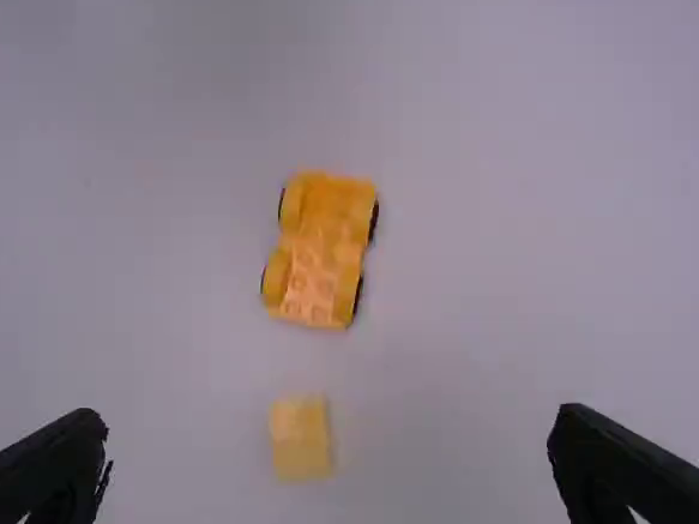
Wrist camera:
Prompt: how far in front of the tool tip is the pale yellow block @ (x=300, y=429), along the approach
A rough figure will do.
Response: About 129 mm

Prompt: How far should the hand move laterally to line up with the pale yellow block @ (x=300, y=429)? A rough figure will do.
Response: Left: 17 mm

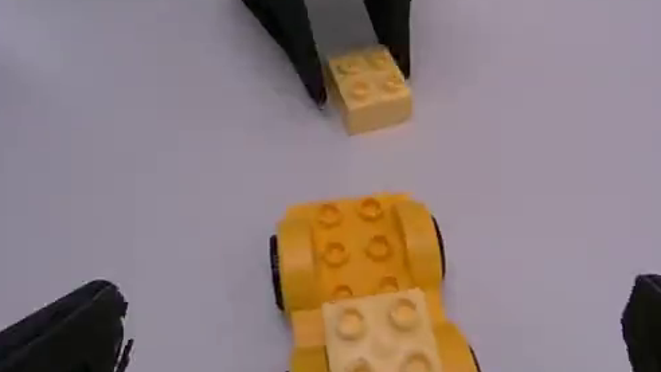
Prompt: how far in front of the tool tip is the yellow block @ (x=370, y=91), along the approach
A rough figure will do.
Response: About 157 mm

Prompt: How far should the hand move laterally to line up with the yellow block @ (x=370, y=91)? A rough figure will do.
Response: Left: 3 mm

